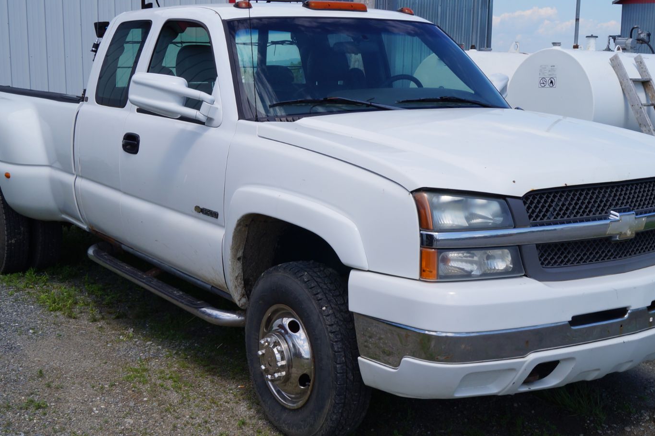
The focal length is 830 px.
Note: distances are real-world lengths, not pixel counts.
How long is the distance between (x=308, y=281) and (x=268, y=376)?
591 mm

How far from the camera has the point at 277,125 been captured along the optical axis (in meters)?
3.92

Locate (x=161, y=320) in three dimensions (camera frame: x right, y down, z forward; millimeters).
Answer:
(-1171, 717, 5814)

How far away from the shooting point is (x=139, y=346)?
208 inches

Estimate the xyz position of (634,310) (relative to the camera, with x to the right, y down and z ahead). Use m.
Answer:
(1.25, 0.38, 3.38)

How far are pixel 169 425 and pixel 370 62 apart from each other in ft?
7.36

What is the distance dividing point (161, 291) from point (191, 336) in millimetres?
779

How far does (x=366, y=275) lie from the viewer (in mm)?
3254

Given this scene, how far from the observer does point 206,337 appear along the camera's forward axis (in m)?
5.46

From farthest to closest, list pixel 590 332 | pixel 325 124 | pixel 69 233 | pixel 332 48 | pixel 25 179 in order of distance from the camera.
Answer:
pixel 69 233 → pixel 25 179 → pixel 332 48 → pixel 325 124 → pixel 590 332

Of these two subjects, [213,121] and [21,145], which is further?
[21,145]

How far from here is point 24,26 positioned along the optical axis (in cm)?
1034

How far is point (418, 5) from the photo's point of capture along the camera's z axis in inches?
767

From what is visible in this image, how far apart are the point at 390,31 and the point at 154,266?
2.35 meters

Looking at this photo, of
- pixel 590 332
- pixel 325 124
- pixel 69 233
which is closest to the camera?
pixel 590 332

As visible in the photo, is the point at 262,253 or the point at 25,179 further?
the point at 25,179

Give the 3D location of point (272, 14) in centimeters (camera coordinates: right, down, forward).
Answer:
(-31, -112, 463)

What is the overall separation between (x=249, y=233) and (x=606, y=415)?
6.72 ft

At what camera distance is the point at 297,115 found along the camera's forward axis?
415 centimetres

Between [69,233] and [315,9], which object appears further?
[69,233]

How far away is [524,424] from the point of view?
4.13 m

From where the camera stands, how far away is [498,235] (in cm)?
313

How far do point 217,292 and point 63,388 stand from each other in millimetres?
1029
